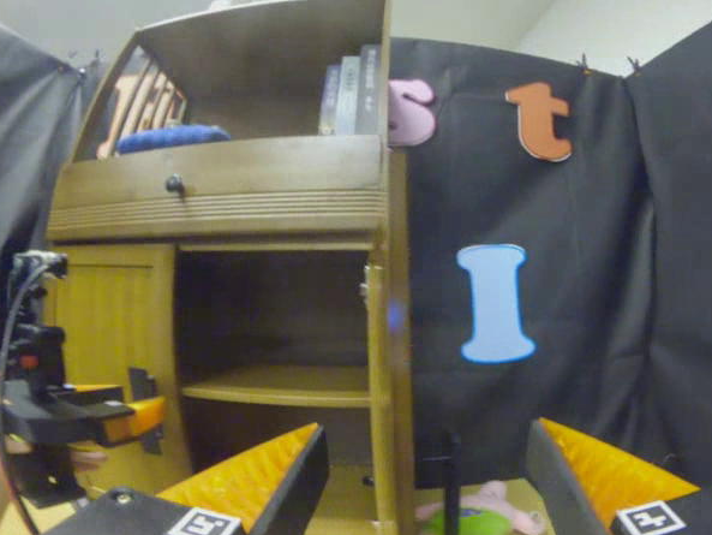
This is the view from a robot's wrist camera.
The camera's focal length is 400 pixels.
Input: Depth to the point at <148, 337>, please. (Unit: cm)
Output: 47.4
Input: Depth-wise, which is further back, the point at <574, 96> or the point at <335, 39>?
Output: point at <574, 96>
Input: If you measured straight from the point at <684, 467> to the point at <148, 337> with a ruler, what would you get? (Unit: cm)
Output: 115.3
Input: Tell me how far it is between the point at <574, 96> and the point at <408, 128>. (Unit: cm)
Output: 55.9
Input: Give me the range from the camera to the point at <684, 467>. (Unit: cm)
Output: 55.1
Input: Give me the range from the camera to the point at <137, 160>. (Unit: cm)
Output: 50.3
